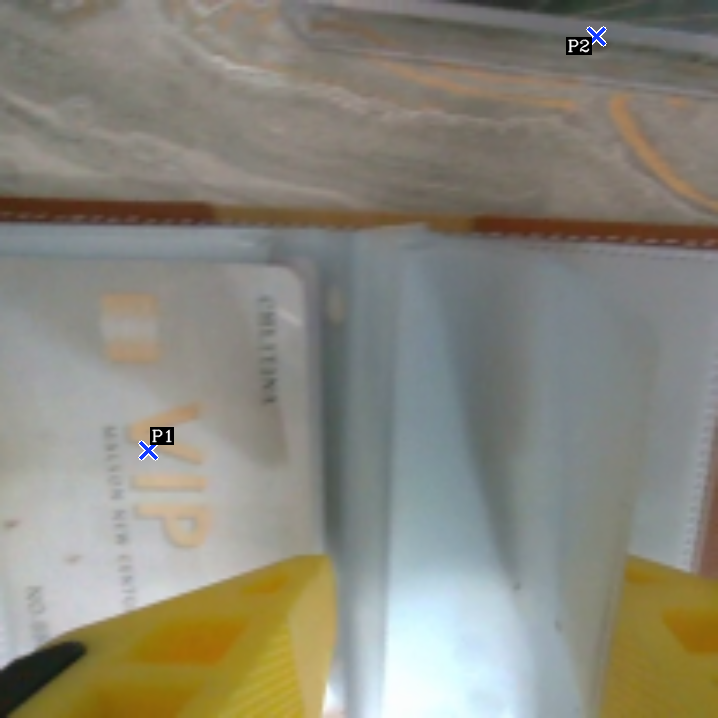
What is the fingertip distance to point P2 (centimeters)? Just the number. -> 8.9
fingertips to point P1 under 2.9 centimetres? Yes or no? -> No.
